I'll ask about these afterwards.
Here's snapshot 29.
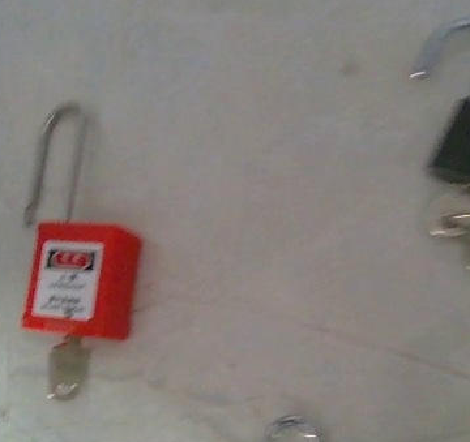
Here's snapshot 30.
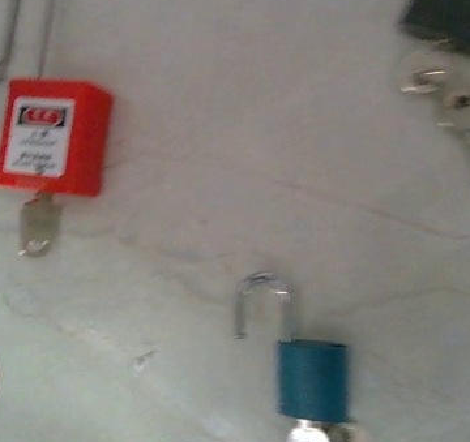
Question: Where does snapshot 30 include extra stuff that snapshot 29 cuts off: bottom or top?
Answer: bottom

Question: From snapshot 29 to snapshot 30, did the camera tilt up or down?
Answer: down

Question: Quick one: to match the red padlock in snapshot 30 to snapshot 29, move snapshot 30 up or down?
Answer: down

